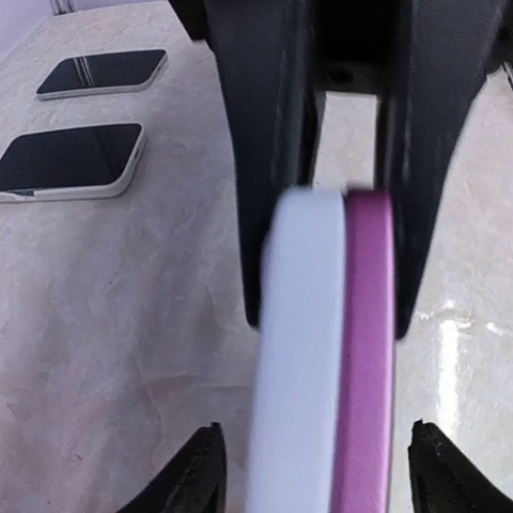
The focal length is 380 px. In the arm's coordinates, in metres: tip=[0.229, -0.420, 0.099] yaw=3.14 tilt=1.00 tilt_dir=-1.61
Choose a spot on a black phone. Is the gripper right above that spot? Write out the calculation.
Black phone: pixel (122, 72)
Spot straight below the gripper: (316, 443)
Gap right in the picture ≈ -0.188 m
Gap up in the picture ≈ 0.330 m
Picture right, in the arm's axes = (cos(yaw), sin(yaw)) = (cos(3.14), sin(3.14)) = (-1.000, 0.002)
Picture up, in the arm's axes = (-sin(yaw), cos(yaw)) = (-0.002, -1.000)
Move = gap right × picture right + gap up × picture up = -0.188 × (-1.000, 0.002) + 0.330 × (-0.002, -1.000) = (0.187, -0.330) m
Goal = tip + move = (0.229, -0.420) + (0.187, -0.330) = (0.416, -0.750) m
Distance to move = √(0.187² + (-0.330)²) = 0.379 m
Lined up (within 0.02 m)? 0.379 ≥ 0.02, so no
